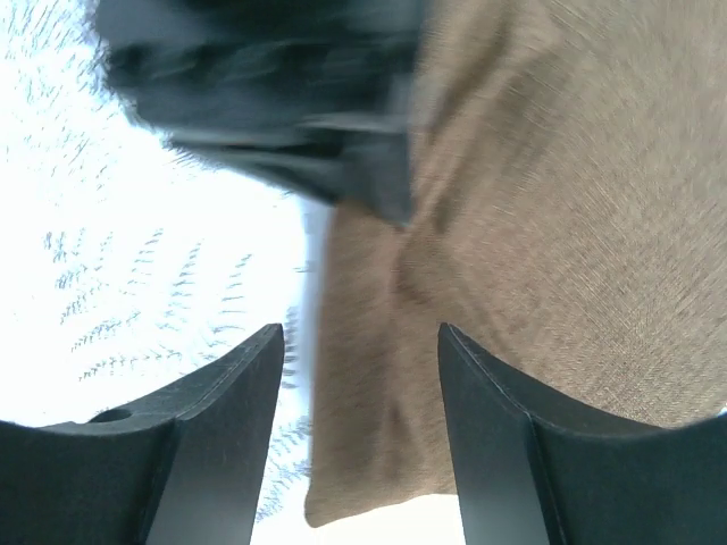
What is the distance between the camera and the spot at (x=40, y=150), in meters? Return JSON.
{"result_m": 0.180}

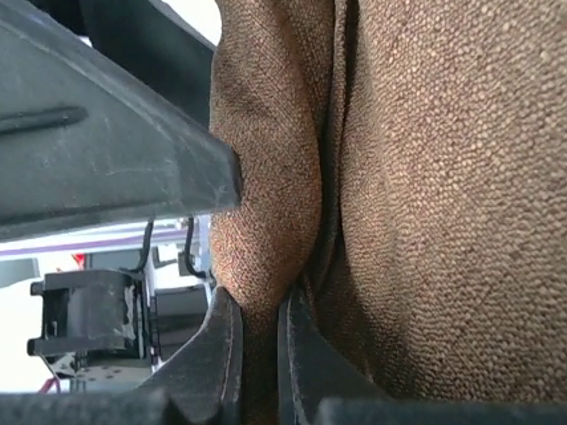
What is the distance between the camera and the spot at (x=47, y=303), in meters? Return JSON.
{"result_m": 0.383}

